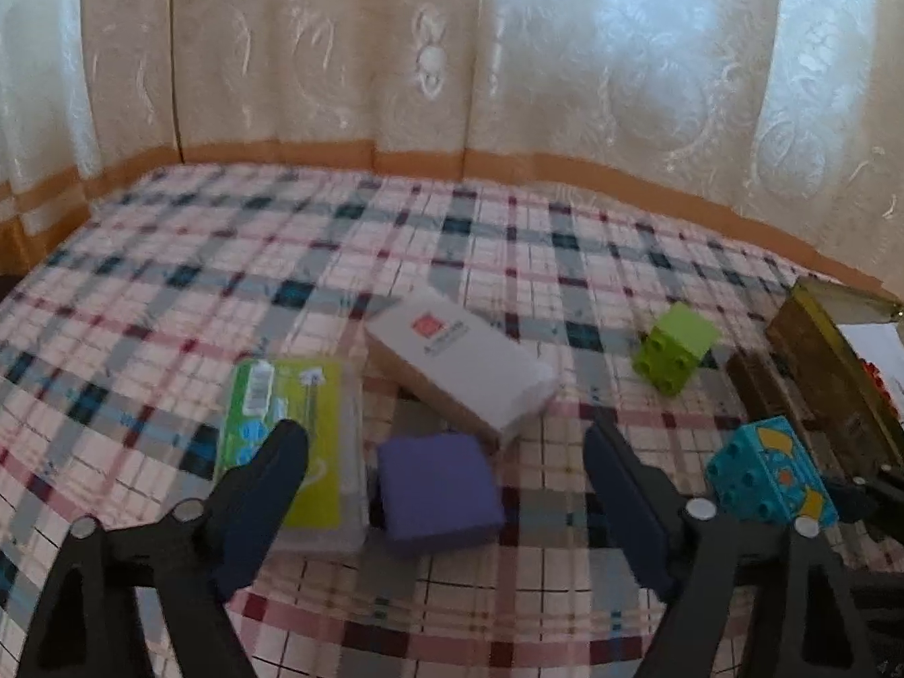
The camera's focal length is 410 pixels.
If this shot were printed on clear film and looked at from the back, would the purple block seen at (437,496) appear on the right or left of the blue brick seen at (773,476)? right
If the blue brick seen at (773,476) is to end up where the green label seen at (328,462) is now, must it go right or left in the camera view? left
